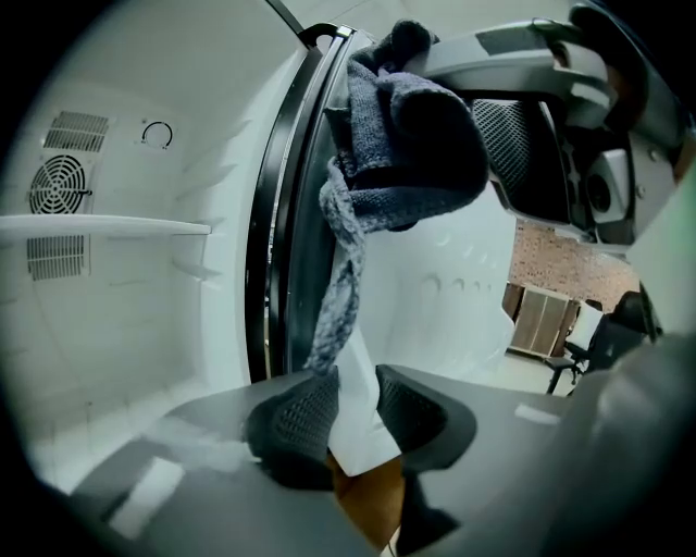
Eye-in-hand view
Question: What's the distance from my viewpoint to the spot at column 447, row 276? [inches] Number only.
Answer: 6.9

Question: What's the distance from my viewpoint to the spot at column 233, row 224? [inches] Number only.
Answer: 3.7

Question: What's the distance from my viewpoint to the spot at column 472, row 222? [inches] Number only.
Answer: 7.2

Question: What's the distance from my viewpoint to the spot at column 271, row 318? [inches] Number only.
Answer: 3.9

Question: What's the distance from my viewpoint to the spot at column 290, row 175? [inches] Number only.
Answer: 3.1

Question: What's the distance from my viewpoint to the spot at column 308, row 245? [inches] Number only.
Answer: 3.3

